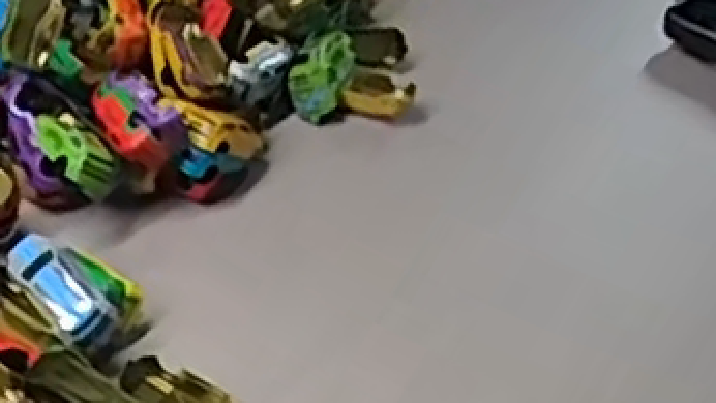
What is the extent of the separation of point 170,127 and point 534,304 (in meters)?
0.22

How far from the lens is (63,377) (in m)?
0.52

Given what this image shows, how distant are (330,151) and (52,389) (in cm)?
25.1

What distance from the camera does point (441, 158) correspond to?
0.74 meters

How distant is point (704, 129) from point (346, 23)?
227 millimetres

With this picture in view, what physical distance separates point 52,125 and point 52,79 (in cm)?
4.9

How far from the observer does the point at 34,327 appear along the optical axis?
55.9cm

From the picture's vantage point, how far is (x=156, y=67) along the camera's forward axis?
2.267ft

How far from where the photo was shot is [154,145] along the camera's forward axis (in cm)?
61.5

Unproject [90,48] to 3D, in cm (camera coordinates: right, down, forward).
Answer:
(-15.5, -8.9, 68.1)

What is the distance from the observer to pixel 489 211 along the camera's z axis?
0.71 metres

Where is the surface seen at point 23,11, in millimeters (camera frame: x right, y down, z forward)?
(-191, -109, 670)

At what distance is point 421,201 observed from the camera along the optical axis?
0.72m

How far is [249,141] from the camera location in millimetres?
660

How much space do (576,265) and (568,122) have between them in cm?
9.4

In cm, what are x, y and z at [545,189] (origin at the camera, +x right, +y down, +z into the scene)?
(11.0, -0.7, 73.4)

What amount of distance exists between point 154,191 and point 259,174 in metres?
0.07

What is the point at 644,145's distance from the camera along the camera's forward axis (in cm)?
74.8
